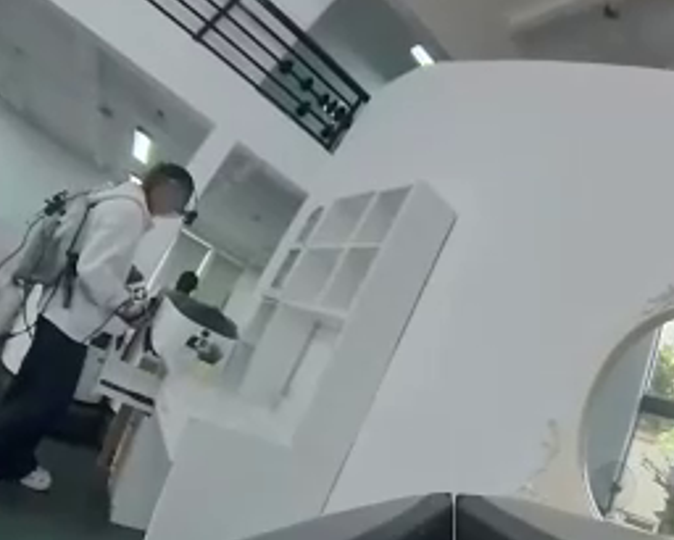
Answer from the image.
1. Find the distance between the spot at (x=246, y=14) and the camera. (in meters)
The z-distance from the camera to the spot at (x=246, y=14) is 3.345 meters.
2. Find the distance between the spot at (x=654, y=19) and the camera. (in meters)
The z-distance from the camera to the spot at (x=654, y=19) is 3.097 meters.
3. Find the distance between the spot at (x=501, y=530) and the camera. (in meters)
The z-distance from the camera to the spot at (x=501, y=530) is 0.074 meters.
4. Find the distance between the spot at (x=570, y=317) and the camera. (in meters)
The z-distance from the camera to the spot at (x=570, y=317) is 0.963 meters.
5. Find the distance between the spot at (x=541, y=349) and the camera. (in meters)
The z-distance from the camera to the spot at (x=541, y=349) is 0.991 meters.
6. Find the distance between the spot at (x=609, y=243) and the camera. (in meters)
The z-distance from the camera to the spot at (x=609, y=243) is 0.970 meters.
